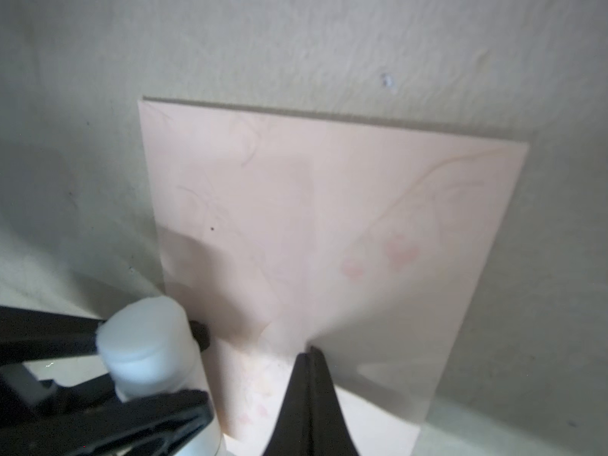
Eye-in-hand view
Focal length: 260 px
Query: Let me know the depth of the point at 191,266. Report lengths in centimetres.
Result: 10.5 cm
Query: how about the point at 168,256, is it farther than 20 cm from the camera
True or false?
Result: false
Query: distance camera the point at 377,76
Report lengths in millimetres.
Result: 61 mm
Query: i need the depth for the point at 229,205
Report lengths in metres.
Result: 0.088 m
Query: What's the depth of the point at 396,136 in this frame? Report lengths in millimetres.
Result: 63 mm
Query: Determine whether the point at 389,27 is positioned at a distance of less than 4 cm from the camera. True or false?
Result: false
